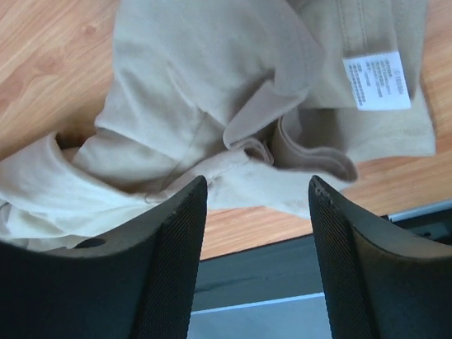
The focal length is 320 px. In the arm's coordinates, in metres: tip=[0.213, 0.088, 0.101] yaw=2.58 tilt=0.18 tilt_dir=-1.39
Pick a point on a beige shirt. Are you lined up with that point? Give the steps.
Beige shirt: pixel (232, 93)
Where the gripper would land: (264, 143)
Offset right in the image ~ -0.016 m
Offset up in the image ~ 0.030 m
Image right, in the arm's axes = (cos(yaw), sin(yaw)) = (cos(2.58), sin(2.58)) = (-0.846, 0.533)
Image up, in the arm's axes = (-sin(yaw), cos(yaw)) = (-0.533, -0.846)
Move = offset right * image right + offset up * image up = -0.016 * (-0.846, 0.533) + 0.030 * (-0.533, -0.846) = (-0.002, -0.034) m
Goal = tip + move = (0.213, 0.088) + (-0.002, -0.034) = (0.211, 0.054) m
Length of the move = sqrt((-0.002)**2 + (-0.034)**2) = 0.034 m
Lined up (within 0.02 m)? 0.034 >= 0.02, so no
